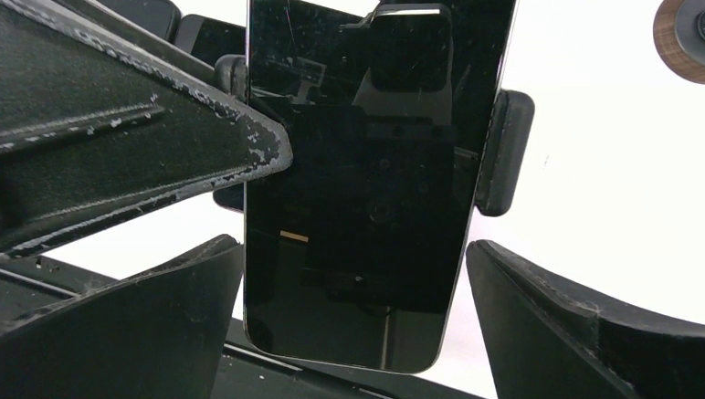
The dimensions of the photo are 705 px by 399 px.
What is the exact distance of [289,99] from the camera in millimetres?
112

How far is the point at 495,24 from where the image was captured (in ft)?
0.337

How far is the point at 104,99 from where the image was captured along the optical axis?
96mm

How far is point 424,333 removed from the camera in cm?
13.5

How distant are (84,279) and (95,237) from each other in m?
0.038

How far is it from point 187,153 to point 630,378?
10.8 cm

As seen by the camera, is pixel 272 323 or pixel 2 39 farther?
pixel 272 323

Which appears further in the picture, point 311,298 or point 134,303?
point 311,298

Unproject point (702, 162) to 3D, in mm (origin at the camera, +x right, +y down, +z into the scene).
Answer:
(311, -33, 339)

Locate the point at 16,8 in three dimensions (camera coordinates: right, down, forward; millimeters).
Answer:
(-72, -41, 84)

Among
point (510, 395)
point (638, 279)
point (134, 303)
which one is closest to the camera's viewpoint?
point (134, 303)

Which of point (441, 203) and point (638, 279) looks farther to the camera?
point (638, 279)

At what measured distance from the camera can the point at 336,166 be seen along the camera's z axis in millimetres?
117

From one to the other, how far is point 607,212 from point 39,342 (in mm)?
390

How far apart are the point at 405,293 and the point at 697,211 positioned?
35.4cm

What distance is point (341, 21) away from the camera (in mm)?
105

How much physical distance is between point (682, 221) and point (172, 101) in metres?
0.413

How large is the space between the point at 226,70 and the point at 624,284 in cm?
36.9

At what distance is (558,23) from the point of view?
348 millimetres

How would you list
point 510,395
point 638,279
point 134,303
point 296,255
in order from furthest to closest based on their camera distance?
point 638,279 > point 296,255 > point 510,395 > point 134,303

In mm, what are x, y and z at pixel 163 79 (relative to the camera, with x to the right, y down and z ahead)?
(-48, -30, 100)

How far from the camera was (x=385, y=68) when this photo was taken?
0.108 metres

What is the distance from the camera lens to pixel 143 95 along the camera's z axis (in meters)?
0.099
